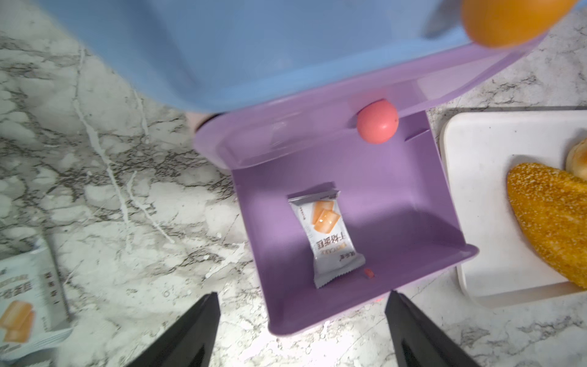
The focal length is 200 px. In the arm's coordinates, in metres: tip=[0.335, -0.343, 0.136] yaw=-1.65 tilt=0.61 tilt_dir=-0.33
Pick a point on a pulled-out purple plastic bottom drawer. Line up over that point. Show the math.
Pulled-out purple plastic bottom drawer: pixel (413, 204)
Spot straight below the gripper: (279, 252)
Gap right in the picture ≈ 0.155 m
Gap up in the picture ≈ 0.048 m
Picture right, in the arm's axes = (cos(yaw), sin(yaw)) = (cos(-1.65), sin(-1.65)) = (-0.079, -0.997)
Picture up, in the arm's axes = (-sin(yaw), cos(yaw)) = (0.997, -0.079)
Move = gap right × picture right + gap up × picture up = 0.155 × (-0.079, -0.997) + 0.048 × (0.997, -0.079) = (0.036, -0.158) m
New position = tip + move = (0.335, -0.343) + (0.036, -0.158) = (0.371, -0.501) m
Distance to move = √(0.036² + (-0.158)²) = 0.162 m
Lined up to begin with (within 0.02 m)? 0.162 ≥ 0.02, so no
